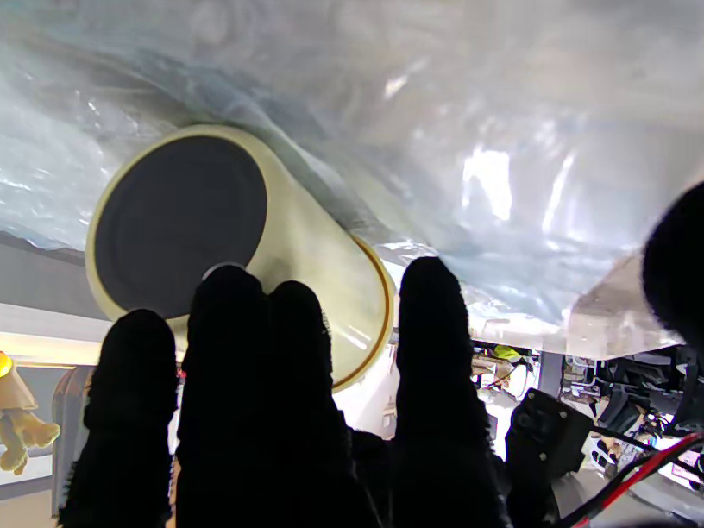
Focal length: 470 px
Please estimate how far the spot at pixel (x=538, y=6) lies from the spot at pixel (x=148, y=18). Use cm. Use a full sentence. The segment joining the spot at pixel (x=538, y=6) and the spot at pixel (x=148, y=18) has a length of 8.3 centimeters.
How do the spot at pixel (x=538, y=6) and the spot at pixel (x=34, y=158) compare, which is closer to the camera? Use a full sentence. Of the spot at pixel (x=538, y=6) and the spot at pixel (x=34, y=158), the shallower in depth is the spot at pixel (x=538, y=6).
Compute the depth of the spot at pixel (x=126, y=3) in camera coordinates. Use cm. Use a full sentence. The scene depth at the spot at pixel (x=126, y=3) is 10.3 centimeters.
